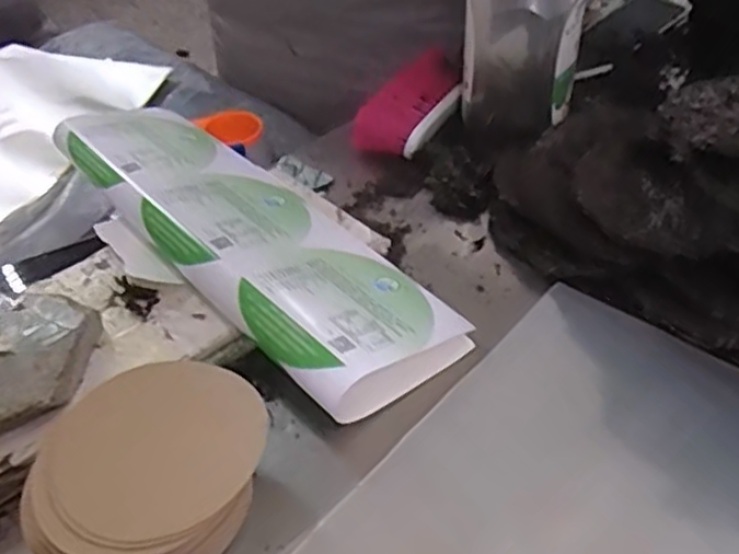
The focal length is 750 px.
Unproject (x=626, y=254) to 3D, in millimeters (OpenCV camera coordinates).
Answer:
(215, -19, 639)

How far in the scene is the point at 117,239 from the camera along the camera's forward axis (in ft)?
2.298

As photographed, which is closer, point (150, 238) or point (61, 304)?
point (61, 304)

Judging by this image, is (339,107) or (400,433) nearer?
(400,433)

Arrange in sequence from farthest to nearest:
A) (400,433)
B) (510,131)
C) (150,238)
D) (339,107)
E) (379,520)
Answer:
(339,107) → (510,131) → (150,238) → (400,433) → (379,520)

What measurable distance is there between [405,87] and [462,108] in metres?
0.074

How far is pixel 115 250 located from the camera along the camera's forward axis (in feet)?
2.288

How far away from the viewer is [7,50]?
1.272 meters

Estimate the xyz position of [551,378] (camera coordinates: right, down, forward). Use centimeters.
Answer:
(14.4, 8.0, 60.3)

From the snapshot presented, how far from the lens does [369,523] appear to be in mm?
504

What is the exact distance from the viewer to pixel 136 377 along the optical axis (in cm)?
53.3

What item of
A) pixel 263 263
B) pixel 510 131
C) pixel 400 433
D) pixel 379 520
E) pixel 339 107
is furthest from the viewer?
pixel 339 107

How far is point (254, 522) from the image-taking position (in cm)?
50.2

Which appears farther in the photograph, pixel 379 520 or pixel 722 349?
pixel 722 349

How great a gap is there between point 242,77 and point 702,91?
0.750 metres

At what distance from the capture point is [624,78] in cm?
98.2

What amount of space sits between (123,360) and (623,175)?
45.1 centimetres

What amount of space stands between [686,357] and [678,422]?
6.6 cm

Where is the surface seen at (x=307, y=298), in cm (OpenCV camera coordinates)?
(-5.0, 1.7, 60.1)

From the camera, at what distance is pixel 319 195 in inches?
30.45

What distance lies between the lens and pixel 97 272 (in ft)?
2.201

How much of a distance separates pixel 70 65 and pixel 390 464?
0.972 m

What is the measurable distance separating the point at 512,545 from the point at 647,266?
0.854ft
